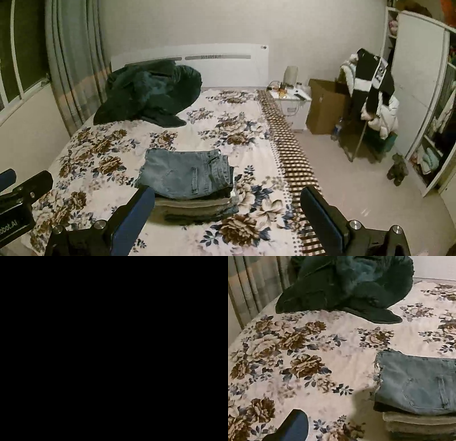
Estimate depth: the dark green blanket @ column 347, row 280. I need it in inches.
~49.1 inches
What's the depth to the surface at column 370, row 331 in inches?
~45.5 inches
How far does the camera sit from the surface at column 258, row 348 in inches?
~45.7 inches
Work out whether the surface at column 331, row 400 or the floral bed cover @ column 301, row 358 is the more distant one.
the floral bed cover @ column 301, row 358
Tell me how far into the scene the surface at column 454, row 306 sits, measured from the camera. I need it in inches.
~50.5 inches
